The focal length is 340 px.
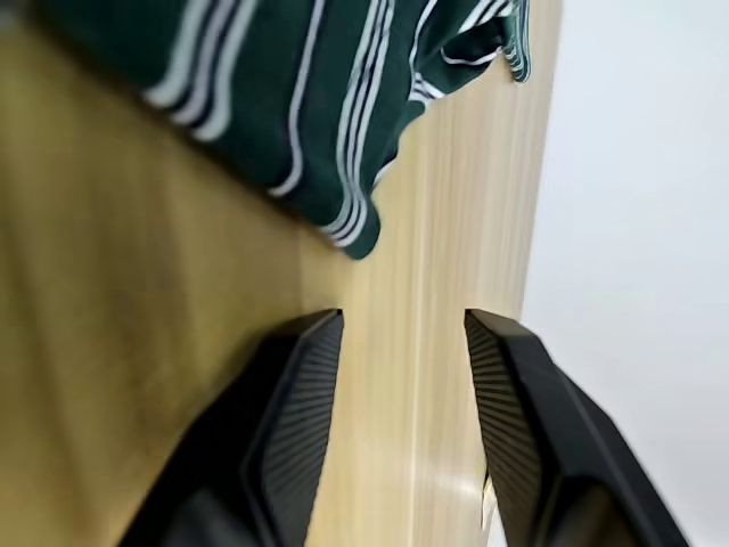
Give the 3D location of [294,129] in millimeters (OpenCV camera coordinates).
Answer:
(-16, -36, 77)

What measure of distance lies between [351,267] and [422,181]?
0.066 meters

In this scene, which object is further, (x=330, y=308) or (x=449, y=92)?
(x=449, y=92)

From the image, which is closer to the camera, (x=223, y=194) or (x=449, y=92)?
(x=223, y=194)

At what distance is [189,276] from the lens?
6.9 cm

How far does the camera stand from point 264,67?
0.066 metres

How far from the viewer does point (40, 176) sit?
0.149 ft

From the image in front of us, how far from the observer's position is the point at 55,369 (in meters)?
0.051

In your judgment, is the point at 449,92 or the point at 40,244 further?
the point at 449,92

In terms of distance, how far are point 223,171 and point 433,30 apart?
0.105 m

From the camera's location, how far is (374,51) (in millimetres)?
94

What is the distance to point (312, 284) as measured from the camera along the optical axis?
0.100m

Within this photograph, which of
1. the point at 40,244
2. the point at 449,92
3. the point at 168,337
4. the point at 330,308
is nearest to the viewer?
the point at 40,244

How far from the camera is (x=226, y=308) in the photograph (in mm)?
76

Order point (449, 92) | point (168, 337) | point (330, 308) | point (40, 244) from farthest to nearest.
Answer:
1. point (449, 92)
2. point (330, 308)
3. point (168, 337)
4. point (40, 244)

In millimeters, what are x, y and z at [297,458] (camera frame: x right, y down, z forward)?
(-14, 33, 70)

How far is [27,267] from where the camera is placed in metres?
0.046

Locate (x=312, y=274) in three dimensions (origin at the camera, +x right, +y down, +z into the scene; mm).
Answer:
(-16, -5, 100)

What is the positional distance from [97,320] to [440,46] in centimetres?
14.6

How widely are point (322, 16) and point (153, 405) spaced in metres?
0.088

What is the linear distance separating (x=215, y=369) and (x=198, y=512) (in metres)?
0.032

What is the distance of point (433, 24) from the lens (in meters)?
0.124
